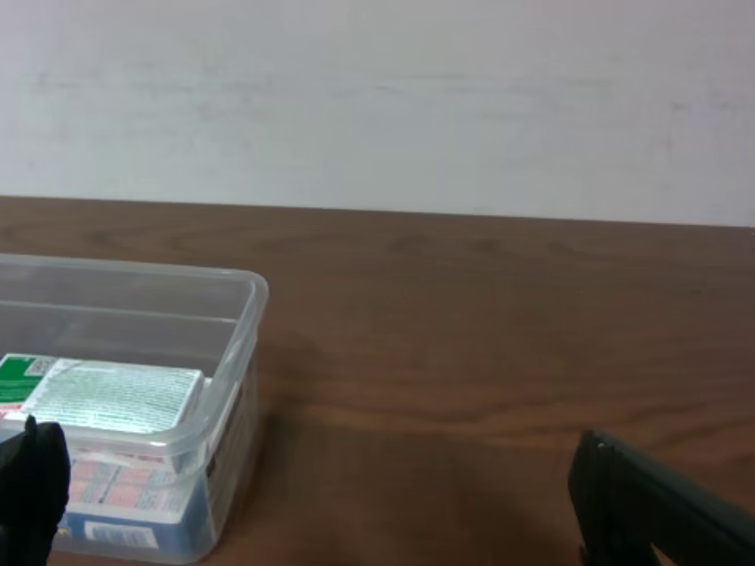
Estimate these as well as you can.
[request] I want to know the distance between the gripper fingertips and the container near (139, 313).
[reply] 25 centimetres.
